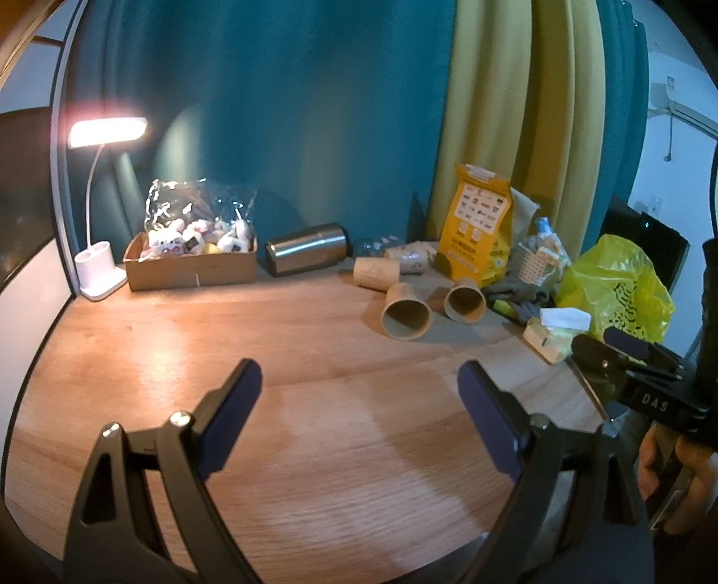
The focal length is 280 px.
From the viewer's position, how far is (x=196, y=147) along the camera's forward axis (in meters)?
0.396

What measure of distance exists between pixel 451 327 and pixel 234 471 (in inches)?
15.55

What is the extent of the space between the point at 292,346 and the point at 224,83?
473 millimetres

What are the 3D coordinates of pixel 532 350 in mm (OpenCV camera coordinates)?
(319, 109, 419)

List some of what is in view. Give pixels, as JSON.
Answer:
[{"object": "lit desk lamp", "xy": [96, 267]}]

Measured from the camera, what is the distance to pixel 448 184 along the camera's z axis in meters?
0.634

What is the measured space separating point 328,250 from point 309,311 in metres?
0.150

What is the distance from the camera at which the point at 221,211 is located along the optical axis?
46.5cm

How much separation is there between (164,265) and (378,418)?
41.1cm

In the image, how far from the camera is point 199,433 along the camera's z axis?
2.57 inches

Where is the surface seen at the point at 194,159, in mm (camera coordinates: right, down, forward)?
(-307, -247, 407)

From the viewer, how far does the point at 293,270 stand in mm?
519

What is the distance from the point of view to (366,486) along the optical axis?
21.4 cm

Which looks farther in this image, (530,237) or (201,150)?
(530,237)

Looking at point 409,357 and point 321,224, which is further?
point 321,224

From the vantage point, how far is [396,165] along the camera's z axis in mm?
581

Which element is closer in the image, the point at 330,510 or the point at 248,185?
the point at 330,510

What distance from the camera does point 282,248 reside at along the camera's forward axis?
1.613ft
